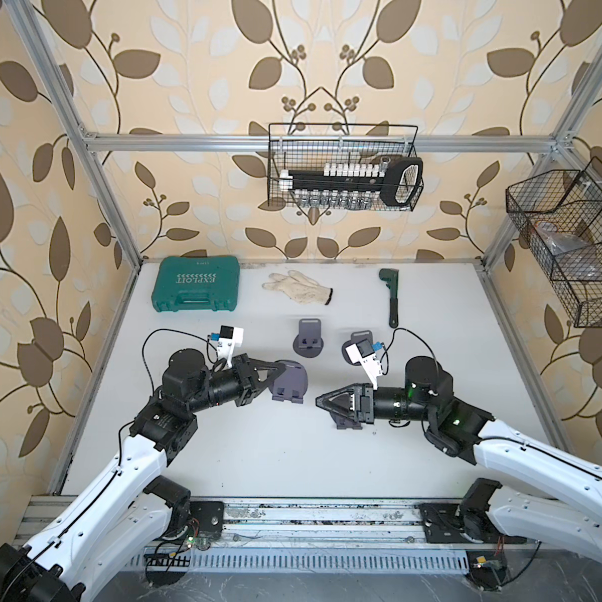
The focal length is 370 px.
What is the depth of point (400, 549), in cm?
73.0
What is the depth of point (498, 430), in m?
0.552
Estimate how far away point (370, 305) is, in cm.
112.5
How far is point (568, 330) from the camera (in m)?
0.926
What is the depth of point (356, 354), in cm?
67.6
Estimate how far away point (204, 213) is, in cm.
112.0
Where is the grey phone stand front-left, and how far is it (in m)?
(292, 385), 0.701 m
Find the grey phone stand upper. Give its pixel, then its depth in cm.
(364, 337), 95.7 cm
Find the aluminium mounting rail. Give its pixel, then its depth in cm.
(248, 523), 76.9 cm
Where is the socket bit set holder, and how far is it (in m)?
(394, 181), 0.838 m
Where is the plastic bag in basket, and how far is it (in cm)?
(572, 252), 70.5 cm
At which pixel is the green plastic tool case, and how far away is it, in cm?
(198, 283), 110.3 cm
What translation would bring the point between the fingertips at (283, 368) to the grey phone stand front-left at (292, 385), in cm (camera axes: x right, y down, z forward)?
1.7, 2.8, -1.8
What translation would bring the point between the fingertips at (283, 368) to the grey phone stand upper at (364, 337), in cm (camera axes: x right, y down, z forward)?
20.8, -3.5, 23.8
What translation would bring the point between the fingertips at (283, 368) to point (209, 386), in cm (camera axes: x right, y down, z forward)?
-12.4, 1.5, -8.4
